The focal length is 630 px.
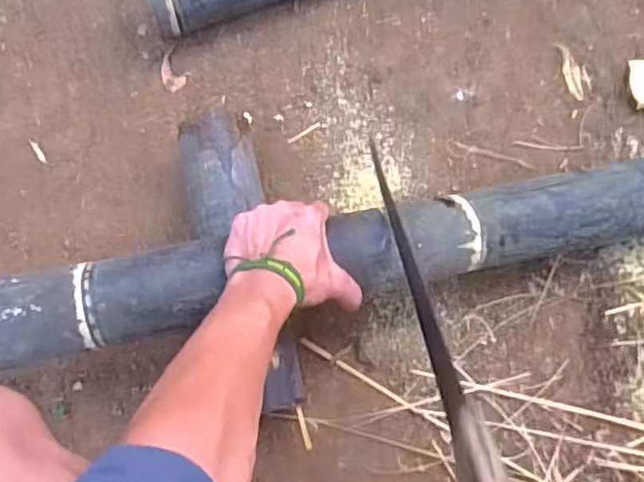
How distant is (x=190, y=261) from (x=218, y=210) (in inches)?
4.51

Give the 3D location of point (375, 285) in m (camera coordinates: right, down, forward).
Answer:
(0.049, 0.042, 0.595)

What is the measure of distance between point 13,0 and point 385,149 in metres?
0.493

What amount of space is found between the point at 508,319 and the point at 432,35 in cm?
35.5

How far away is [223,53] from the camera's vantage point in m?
0.769

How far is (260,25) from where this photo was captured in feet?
2.542

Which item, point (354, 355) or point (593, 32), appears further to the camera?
point (593, 32)

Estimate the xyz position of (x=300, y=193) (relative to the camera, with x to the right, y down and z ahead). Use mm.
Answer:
(-26, -56, 743)

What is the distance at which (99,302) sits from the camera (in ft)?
1.749

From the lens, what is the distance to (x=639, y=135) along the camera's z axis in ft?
2.515

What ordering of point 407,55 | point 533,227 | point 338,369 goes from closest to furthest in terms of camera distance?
point 533,227, point 338,369, point 407,55

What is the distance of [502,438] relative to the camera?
67.9 centimetres

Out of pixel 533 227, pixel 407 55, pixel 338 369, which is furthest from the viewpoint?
pixel 407 55

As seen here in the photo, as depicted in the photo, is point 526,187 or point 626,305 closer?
point 526,187

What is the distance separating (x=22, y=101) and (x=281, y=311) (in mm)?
476

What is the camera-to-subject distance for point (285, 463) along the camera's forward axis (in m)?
0.680

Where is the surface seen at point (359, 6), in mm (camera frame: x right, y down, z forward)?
(45, -289, 784)

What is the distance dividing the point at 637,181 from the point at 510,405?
0.267m

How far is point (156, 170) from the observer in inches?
29.13

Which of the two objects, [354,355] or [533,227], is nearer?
[533,227]

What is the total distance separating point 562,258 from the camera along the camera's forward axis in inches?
28.85

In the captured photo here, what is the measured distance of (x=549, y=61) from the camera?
2.560ft

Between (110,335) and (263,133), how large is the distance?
1.022ft
